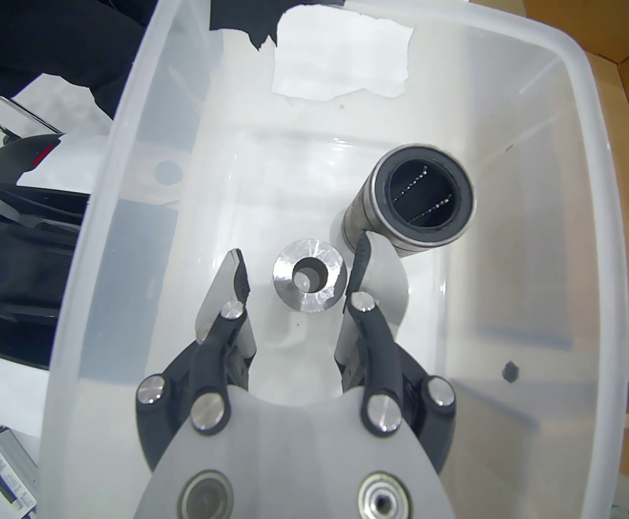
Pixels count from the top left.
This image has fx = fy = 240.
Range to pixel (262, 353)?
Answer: 16.1 centimeters
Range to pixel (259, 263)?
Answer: 17.1 centimeters
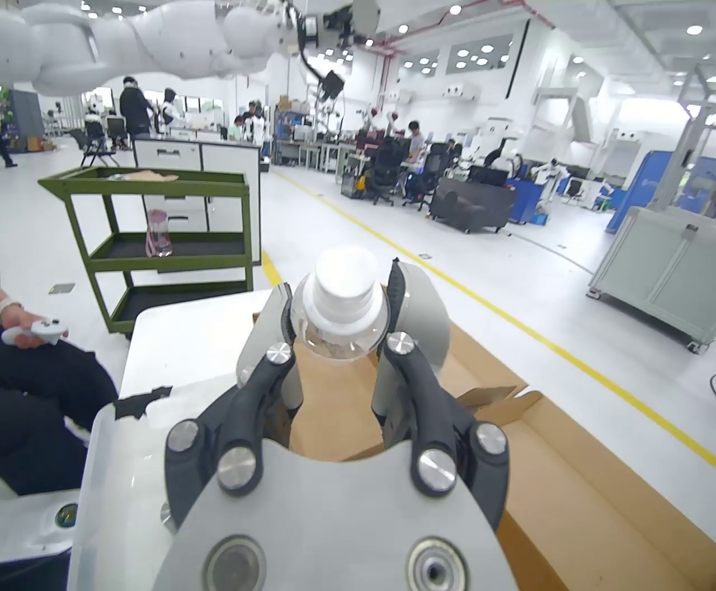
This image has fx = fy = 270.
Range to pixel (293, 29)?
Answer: 45.4 centimeters
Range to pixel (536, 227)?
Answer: 410.0 centimeters
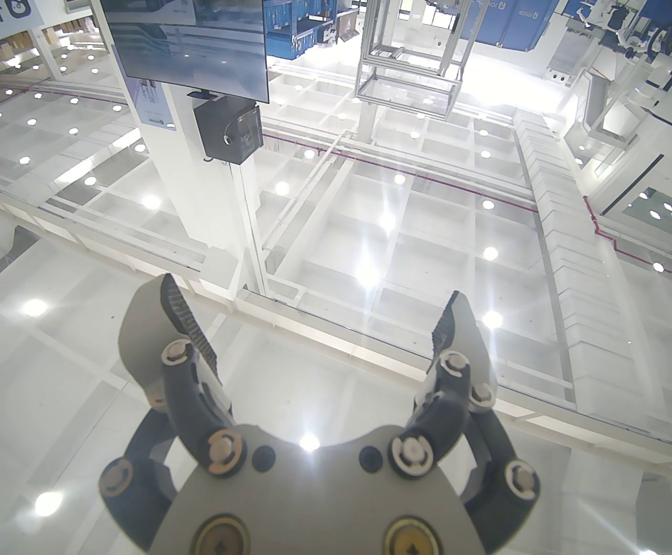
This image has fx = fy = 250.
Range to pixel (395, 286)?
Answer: 334.5 centimeters
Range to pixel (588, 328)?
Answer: 259.6 centimeters
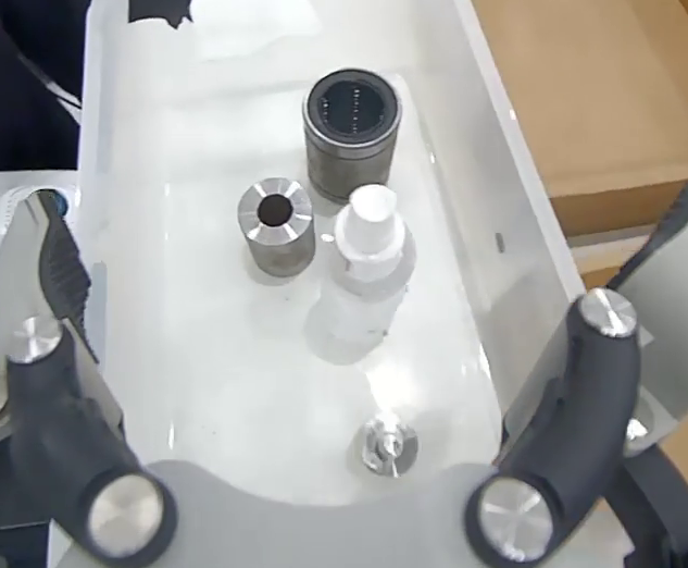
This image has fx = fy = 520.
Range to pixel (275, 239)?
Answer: 25.6 centimeters
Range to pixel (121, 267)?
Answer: 30.4 centimeters
